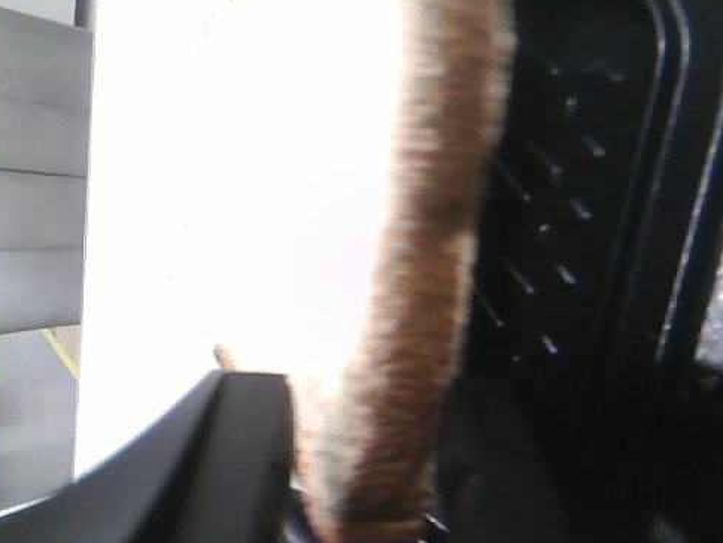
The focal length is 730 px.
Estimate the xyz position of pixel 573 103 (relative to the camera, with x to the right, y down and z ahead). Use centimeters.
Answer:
(3.8, -3.0, 13.0)

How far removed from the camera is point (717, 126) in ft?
0.361

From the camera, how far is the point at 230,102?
0.523 ft

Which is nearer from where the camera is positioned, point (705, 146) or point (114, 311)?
point (705, 146)

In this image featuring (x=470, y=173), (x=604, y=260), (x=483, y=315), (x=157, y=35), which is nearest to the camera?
(x=470, y=173)

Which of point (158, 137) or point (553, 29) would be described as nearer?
point (553, 29)

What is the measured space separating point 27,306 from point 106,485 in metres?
1.160

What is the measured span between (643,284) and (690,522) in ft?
0.127

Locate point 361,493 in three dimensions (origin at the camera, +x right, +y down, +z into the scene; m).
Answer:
(0.000, 0.035, 0.117)

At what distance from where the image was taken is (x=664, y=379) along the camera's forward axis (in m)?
0.119

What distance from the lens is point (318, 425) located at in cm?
12.3

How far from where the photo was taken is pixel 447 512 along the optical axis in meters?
0.091

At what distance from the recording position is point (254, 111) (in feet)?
0.481

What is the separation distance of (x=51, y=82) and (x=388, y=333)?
1.101 meters

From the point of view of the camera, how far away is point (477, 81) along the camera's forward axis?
10.0 cm

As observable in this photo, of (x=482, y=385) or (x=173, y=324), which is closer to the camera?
(x=482, y=385)

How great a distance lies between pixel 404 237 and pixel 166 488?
46 millimetres

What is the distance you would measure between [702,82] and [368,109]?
51 millimetres

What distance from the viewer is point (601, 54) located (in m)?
0.125

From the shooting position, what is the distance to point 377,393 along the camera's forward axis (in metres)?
0.111

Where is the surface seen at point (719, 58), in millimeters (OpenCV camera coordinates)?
(53, -32, 109)

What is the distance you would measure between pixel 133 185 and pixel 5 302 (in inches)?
30.46

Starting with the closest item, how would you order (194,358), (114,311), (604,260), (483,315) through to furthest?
(604,260), (483,315), (194,358), (114,311)
